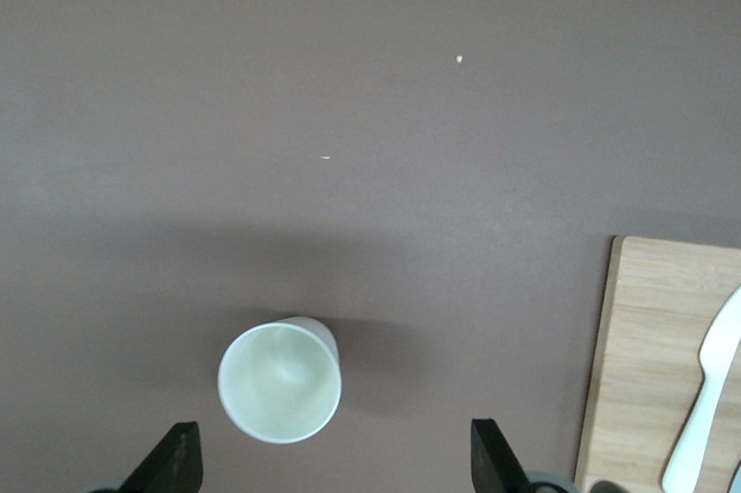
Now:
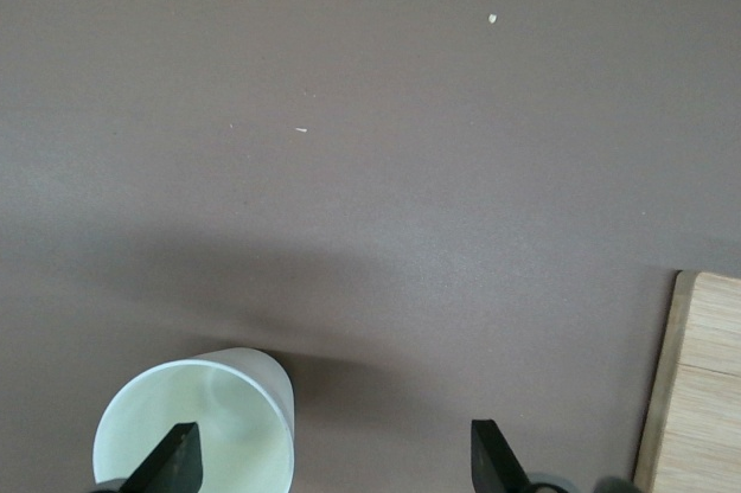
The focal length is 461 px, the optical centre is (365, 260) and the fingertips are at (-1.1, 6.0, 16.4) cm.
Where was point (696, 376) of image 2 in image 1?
[627, 312]
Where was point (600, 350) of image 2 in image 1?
[558, 299]
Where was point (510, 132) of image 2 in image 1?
[479, 143]
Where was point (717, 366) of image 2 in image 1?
[642, 304]
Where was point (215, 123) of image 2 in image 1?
[261, 159]
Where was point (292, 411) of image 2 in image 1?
[337, 357]
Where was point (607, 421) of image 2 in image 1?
[566, 350]
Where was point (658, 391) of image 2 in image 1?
[602, 326]
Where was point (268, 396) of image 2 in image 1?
[324, 345]
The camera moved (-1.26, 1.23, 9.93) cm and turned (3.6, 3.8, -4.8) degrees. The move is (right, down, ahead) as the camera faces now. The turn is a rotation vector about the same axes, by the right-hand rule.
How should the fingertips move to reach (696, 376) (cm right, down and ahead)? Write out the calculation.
In image 1: (627, 312)
Lens distortion: small
Without the rotation = (627, 312) rotated by (-3.6, -3.8, 4.8) degrees = (584, 359)
Parallax in x = 584 - 696 = -112 px
Pixels from centre = 584 - 365 = 219 px
Depth = (focal length · move right - pixels from centre · move ahead) / parallax = (461 · (-1.26) - 219 · 9.93) / (-112) = (-580.86 - 2174.67) / (-112) = -2755.53 / (-112) = 24.6 cm
Right of the camera ≈ 17.9 cm
Down from the camera ≈ 6.3 cm
From the fingertips = (right, down, depth) - fingertips = (17.9, 6.3, 24.6) - (-1.1, 6.0, 16.4) = (19.0, 0.3, 8.2) cm
Between the fingers? no
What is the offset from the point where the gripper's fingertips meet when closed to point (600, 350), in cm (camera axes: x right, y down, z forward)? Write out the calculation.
In image 1: (558, 299)
Lens distortion: small
Without the rotation = (558, 299) rotated by (-3.6, -3.8, 4.8) degrees = (519, 342)
Parallax in x = 519 - 600 = -81 px
Pixels from centre = 519 - 365 = 154 px
Depth = (focal length · move right - pixels from centre · move ahead) / parallax = (461 · (-1.26) - 154 · 9.93) / (-81) = (-580.86 - 1529.22) / (-81) = -2110.08 / (-81) = 26.1 cm
Right of the camera = (x - centre x) · depth / focal length = (600 - 365) · 26.1 / 461 = 13.3 cm
Down from the camera = (y - centre y) · depth / focal length = (350 - 260) · 26.1 / 461 = 5.1 cm
From the fingertips = (right, down, depth) - fingertips = (13.3, 5.1, 26.1) - (-1.1, 6.0, 16.4) = (14.4, -0.9, 9.7) cm
Between the fingers? no
